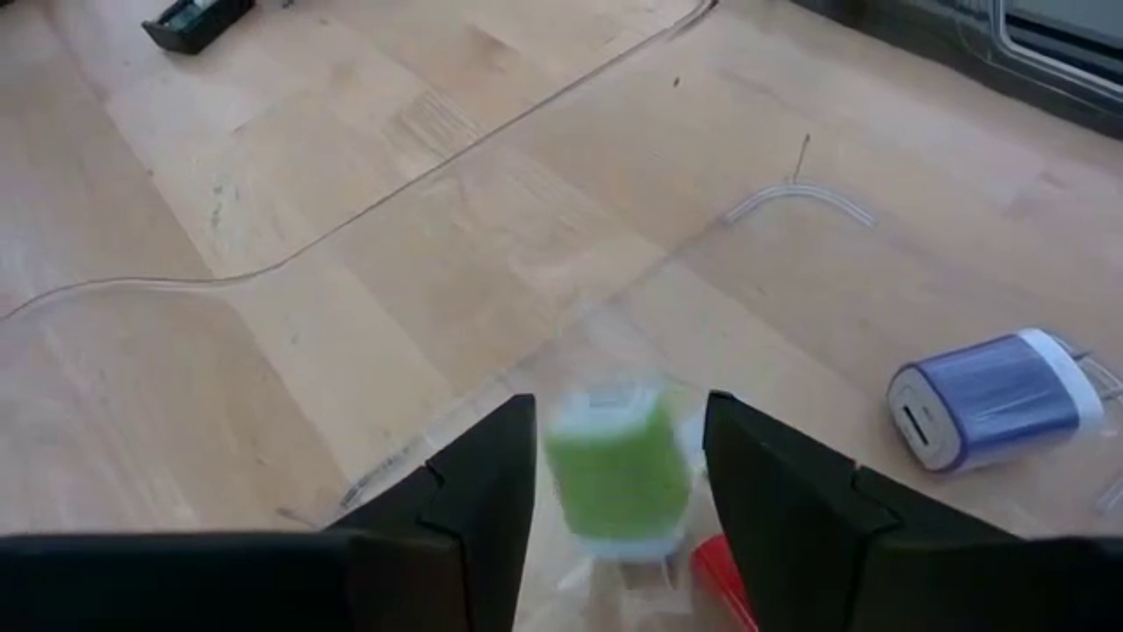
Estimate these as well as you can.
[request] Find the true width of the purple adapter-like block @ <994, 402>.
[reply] 1.2 in.
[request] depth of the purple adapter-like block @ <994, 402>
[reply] 5.7 in.
